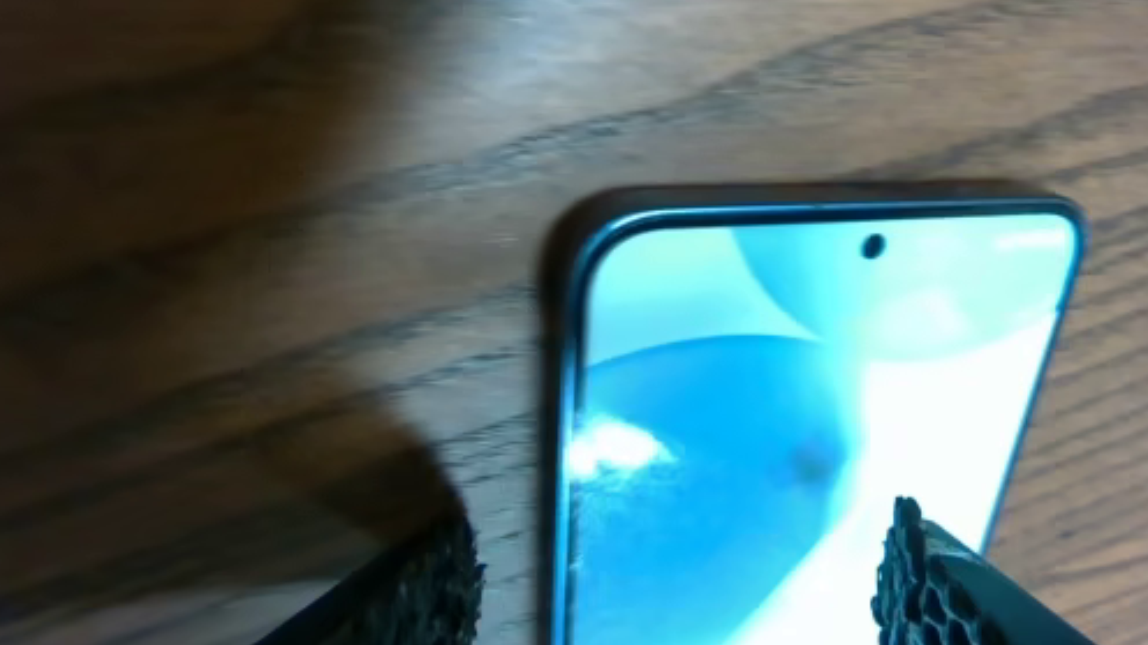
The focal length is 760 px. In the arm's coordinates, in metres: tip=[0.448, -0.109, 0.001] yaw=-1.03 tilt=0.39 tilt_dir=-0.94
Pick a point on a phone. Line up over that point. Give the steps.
Phone: pixel (801, 329)
Where the gripper would land: (665, 526)
Gap right in the picture ≈ 0.018 m
Gap up in the picture ≈ 0.026 m
Picture right, in the arm's axes = (cos(yaw), sin(yaw)) = (cos(-1.03), sin(-1.03)) = (0.515, -0.857)
Picture up, in the arm's axes = (-sin(yaw), cos(yaw)) = (0.857, 0.515)
Move = gap right · picture right + gap up · picture up = 0.018 · (0.515, -0.857) + 0.026 · (0.857, 0.515) = (0.032, -0.002) m
New position = tip + move = (0.448, -0.109) + (0.032, -0.002) = (0.480, -0.111) m
Distance to move = √(0.032² + (-0.002)²) = 0.032 m
Lined up already (within 0.02 m)? 0.032 ≥ 0.02, so no
